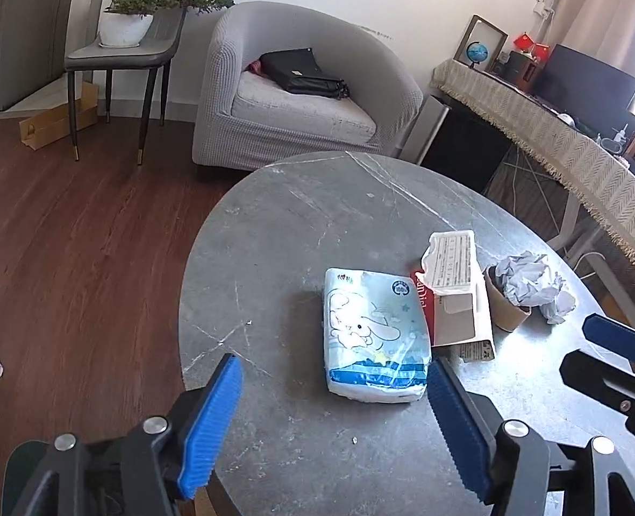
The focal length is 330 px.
From the camera's viewpoint, the closer of the spot at pixel (194, 234) and the spot at pixel (423, 489) is the spot at pixel (423, 489).
The spot at pixel (156, 254) lies at roughly 84.6 cm from the camera.
Behind the spot at pixel (183, 443), at a greater camera distance, sits the spot at pixel (126, 130), by 121.9 cm.
The segment joining the spot at pixel (183, 443) and the spot at pixel (423, 489) has a length of 12.1 cm.
Along the camera's viewing axis, the spot at pixel (354, 446) is 13.5 cm out.
Straight-line distance, the spot at pixel (354, 446) to the spot at pixel (260, 104): 97.5 cm.
The distance separating the spot at pixel (126, 130) and the spot at pixel (194, 234) is roughly 82.8 cm.
